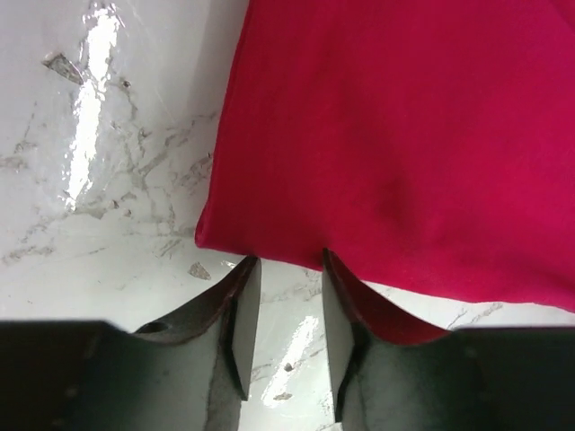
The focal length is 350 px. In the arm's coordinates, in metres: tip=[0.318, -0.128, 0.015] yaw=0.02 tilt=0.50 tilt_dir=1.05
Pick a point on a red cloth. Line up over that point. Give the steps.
Red cloth: at (396, 135)
Where the gripper would land: (285, 253)
Error right in the image ≈ 0.045 m
Error up in the image ≈ 0.050 m
Image right, in the arm's axes = (cos(yaw), sin(yaw)) = (cos(0.02), sin(0.02)) = (1.000, 0.020)
Image up, in the arm's axes = (-sin(yaw), cos(yaw)) = (-0.020, 1.000)
Move = error right × image right + error up × image up = 0.045 × (1.000, 0.020) + 0.050 × (-0.020, 1.000) = (0.044, 0.051) m
Goal = tip + move = (0.318, -0.128) + (0.044, 0.051) = (0.362, -0.077) m
Distance to move = √(0.044² + 0.051²) = 0.067 m
Lined up to begin with (within 0.02 m)? 0.067 ≥ 0.02, so no
